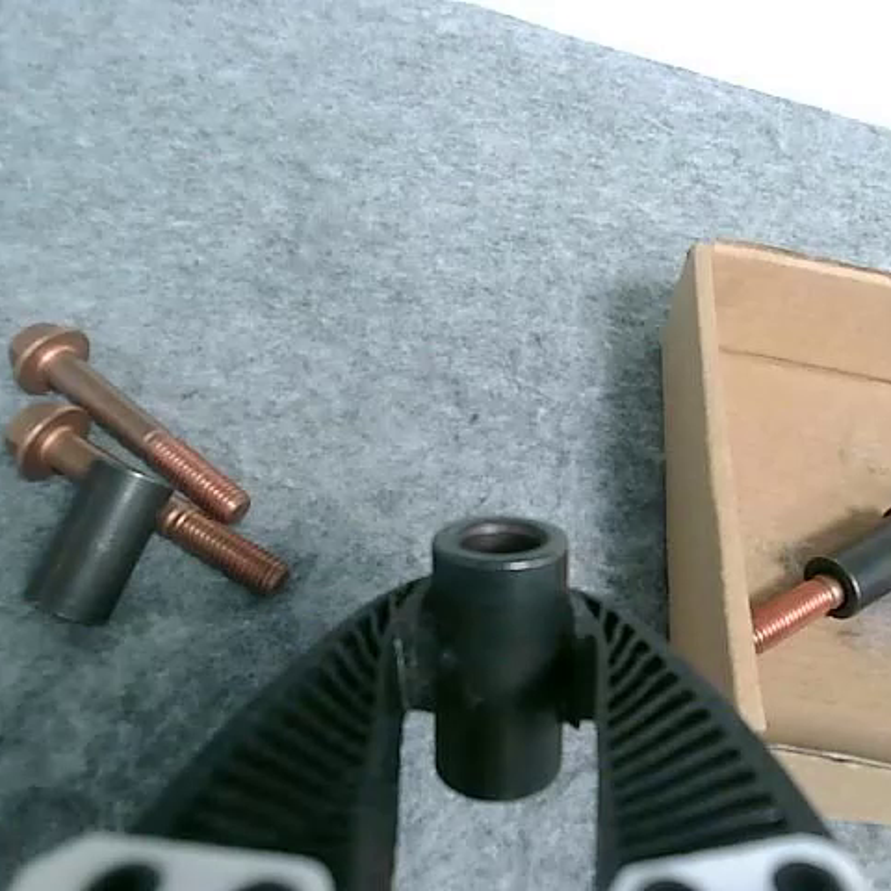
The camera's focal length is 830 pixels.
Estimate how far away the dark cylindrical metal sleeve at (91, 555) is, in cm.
16.8
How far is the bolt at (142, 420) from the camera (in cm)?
20.4
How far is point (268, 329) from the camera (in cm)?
24.6
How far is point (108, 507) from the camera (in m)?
0.182
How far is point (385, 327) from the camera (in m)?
0.257
